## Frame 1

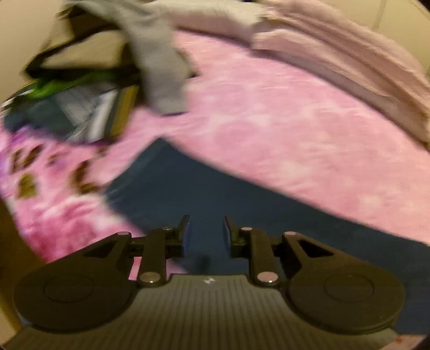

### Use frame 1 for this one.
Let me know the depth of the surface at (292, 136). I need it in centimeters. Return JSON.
{"value_cm": 35.5}

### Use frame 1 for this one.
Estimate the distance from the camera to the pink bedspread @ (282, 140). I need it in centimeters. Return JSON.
{"value_cm": 34.7}

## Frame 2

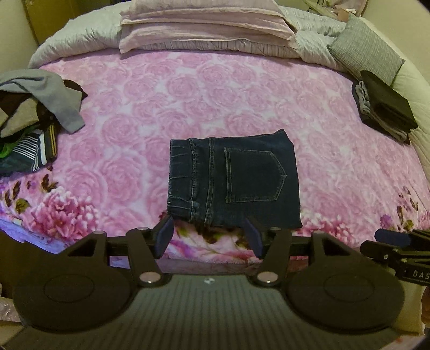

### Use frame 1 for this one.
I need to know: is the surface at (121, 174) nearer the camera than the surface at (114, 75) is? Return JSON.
{"value": true}

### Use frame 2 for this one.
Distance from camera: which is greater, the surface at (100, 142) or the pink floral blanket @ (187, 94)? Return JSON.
{"value": "pink floral blanket @ (187, 94)"}

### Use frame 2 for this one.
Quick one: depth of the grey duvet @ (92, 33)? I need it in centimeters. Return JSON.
{"value_cm": 63.9}

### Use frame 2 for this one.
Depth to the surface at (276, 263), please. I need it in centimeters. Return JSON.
{"value_cm": 7.1}

